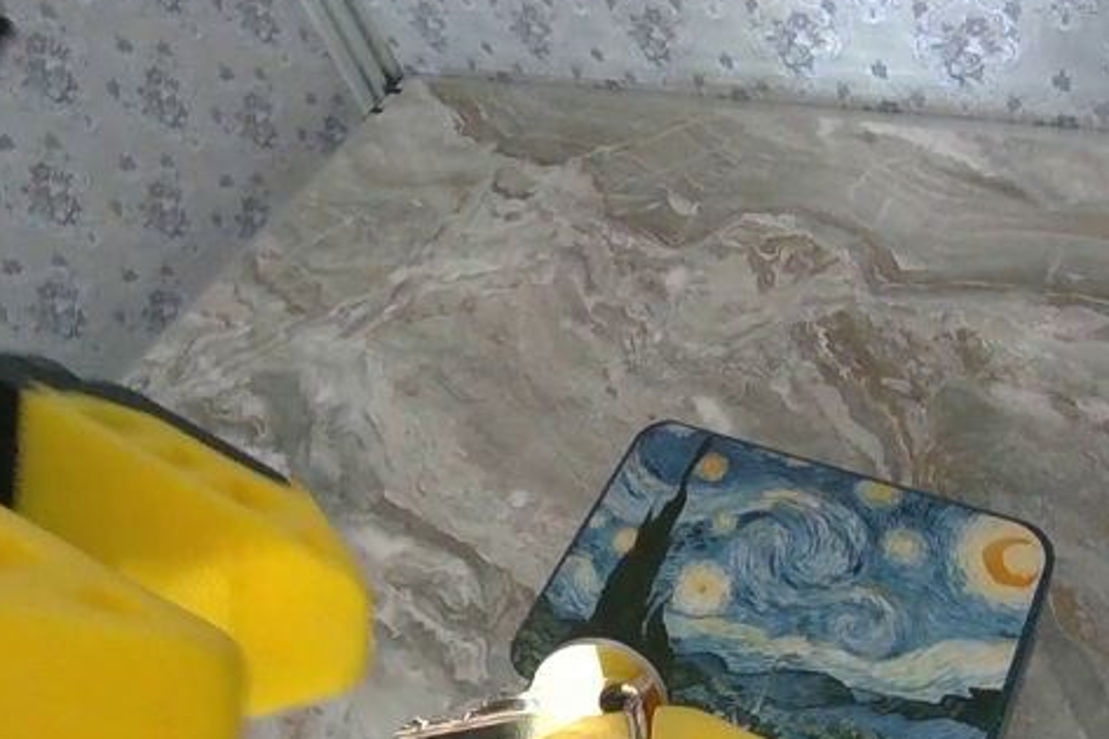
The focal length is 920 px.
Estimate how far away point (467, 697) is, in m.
0.433
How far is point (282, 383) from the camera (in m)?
0.612
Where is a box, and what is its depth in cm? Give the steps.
Location: (817, 615)
Endpoints: (578, 534), (1018, 682)
Apparent size = sqrt((1018 - 578)^2 + (682 - 534)^2) = 464 px
Real size: about 17.3 cm
Depth = focal length * real size / apparent size = 920 * 17.3 / 464 = 34.3 cm
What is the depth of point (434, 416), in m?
0.552
